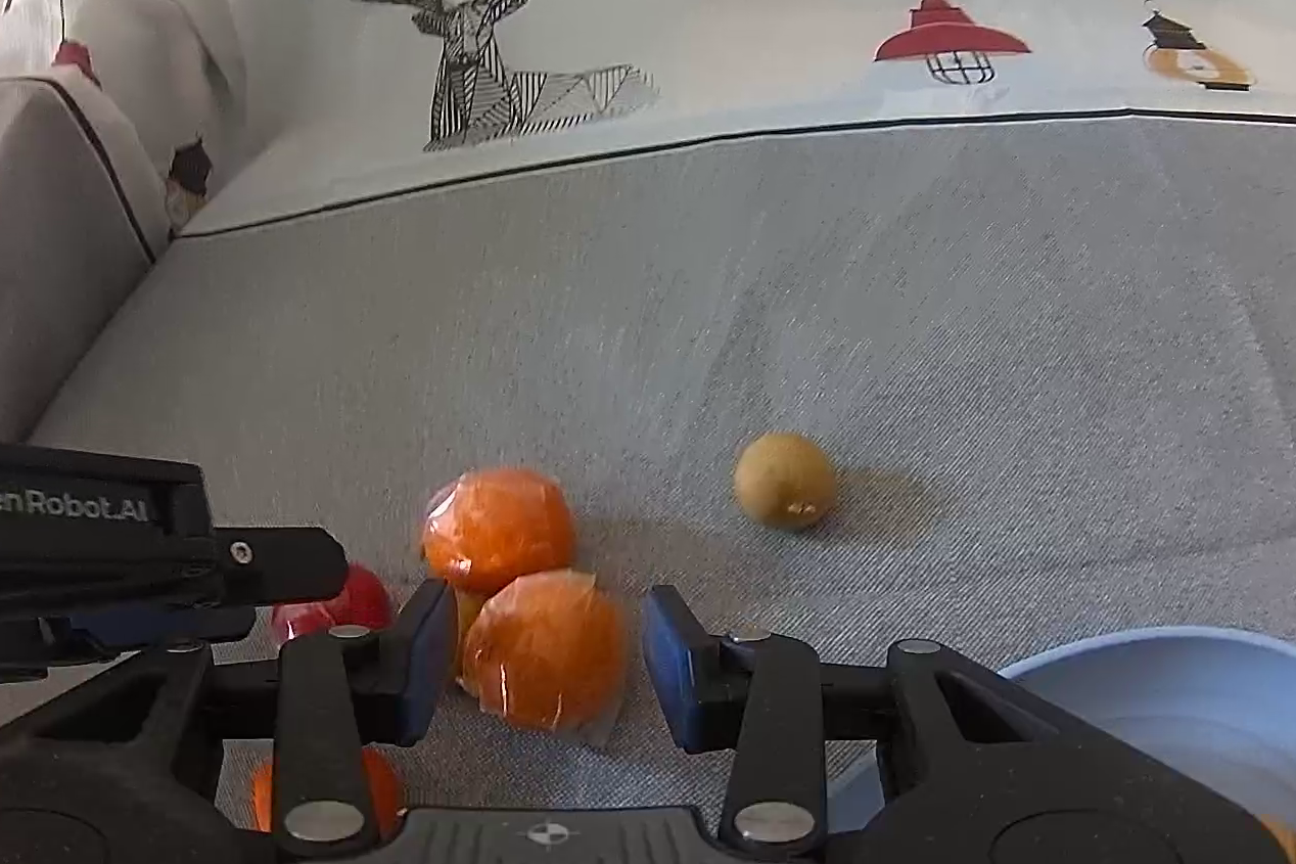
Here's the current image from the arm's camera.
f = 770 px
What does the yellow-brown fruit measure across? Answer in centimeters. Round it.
Approximately 3 cm.

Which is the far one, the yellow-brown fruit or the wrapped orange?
My answer is the yellow-brown fruit.

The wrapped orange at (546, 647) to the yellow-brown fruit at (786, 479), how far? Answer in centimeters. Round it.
About 7 cm, straight-line.

